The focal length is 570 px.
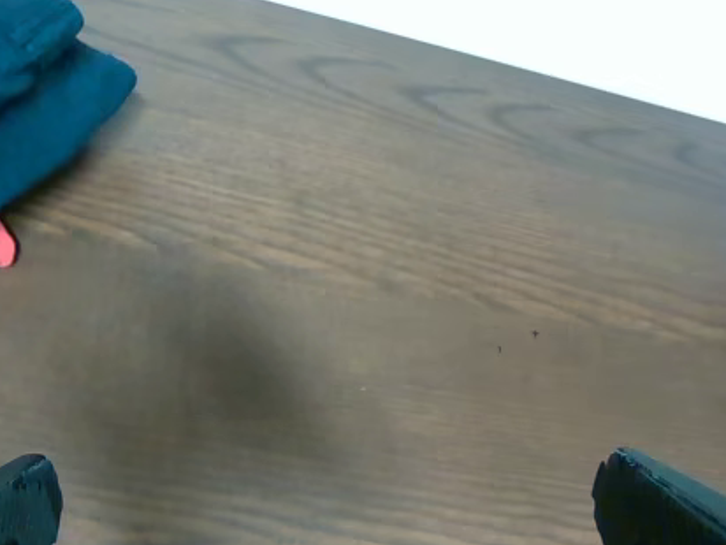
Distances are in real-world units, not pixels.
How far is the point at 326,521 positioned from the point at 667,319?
35.5cm

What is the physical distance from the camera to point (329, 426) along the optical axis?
356 millimetres

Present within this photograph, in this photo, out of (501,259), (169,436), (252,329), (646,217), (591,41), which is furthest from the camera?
(591,41)

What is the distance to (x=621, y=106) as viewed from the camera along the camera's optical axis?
69.4 cm

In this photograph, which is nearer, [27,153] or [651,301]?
[27,153]

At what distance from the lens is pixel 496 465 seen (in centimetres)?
37.8

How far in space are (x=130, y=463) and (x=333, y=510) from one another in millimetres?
118

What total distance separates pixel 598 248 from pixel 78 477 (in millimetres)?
457

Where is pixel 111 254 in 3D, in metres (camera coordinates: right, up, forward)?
(-0.171, 0.013, 0.377)

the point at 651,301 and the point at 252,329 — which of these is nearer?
the point at 252,329

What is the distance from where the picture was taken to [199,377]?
0.348 m

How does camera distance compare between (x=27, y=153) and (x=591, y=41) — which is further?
(x=591, y=41)

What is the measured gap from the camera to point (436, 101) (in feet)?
1.928

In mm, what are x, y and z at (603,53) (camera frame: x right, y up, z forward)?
(273, 249, 667)

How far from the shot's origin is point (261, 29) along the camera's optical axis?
569 millimetres

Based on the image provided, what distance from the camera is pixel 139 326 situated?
354mm

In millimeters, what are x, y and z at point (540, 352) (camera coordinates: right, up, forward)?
(134, -61, 443)

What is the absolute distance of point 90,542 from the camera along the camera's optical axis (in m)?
0.280

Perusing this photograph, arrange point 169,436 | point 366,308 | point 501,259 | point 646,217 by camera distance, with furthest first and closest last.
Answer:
point 646,217 > point 501,259 > point 366,308 > point 169,436

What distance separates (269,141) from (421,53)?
239 mm

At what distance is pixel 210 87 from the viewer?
1.638 feet

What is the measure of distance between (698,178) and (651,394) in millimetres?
320

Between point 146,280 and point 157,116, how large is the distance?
0.525 feet
